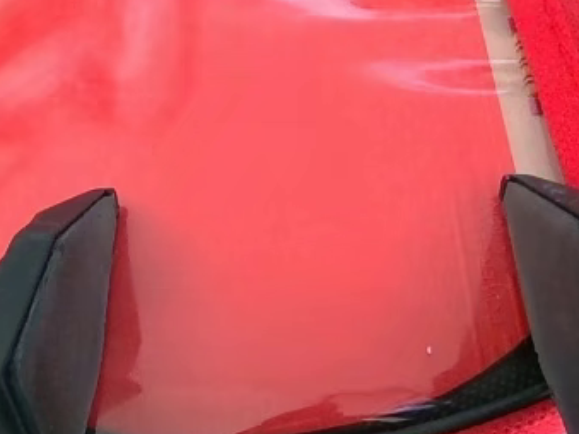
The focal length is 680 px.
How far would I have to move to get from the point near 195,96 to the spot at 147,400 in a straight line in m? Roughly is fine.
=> approximately 0.06 metres
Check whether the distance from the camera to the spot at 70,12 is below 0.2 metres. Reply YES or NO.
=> YES
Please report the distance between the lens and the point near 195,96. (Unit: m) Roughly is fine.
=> approximately 0.14 metres
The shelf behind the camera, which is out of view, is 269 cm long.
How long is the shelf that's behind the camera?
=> The shelf is 269 cm long.
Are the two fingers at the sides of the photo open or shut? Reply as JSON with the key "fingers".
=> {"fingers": "open"}
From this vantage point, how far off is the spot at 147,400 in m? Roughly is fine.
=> approximately 0.12 metres
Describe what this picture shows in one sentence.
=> Two dark gripper fingers frame a close-up of a flat red surface under shiny clear plastic, with a beige strip and red fabric at the right and black mesh trim at the bottom.
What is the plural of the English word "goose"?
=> Geese
